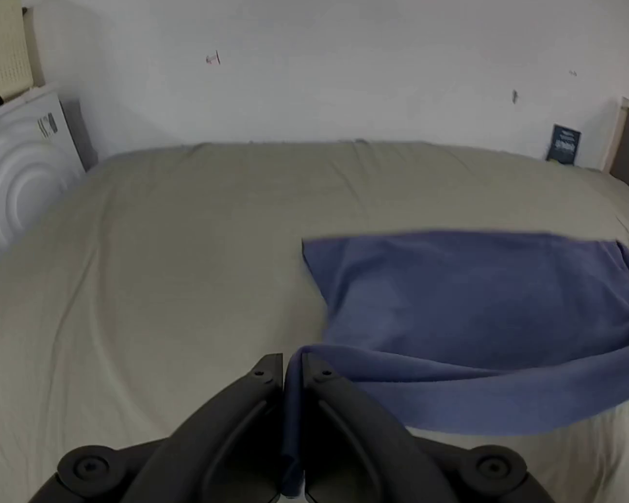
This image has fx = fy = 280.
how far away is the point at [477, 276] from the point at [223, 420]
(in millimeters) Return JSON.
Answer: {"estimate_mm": 361}
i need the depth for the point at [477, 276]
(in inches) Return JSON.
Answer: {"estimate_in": 13.1}
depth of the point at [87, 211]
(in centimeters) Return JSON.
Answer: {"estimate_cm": 48.7}
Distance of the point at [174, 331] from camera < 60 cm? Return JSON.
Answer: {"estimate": true}
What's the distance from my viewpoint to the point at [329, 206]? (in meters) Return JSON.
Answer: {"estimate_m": 0.477}
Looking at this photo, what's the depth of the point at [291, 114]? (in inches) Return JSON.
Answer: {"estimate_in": 31.4}
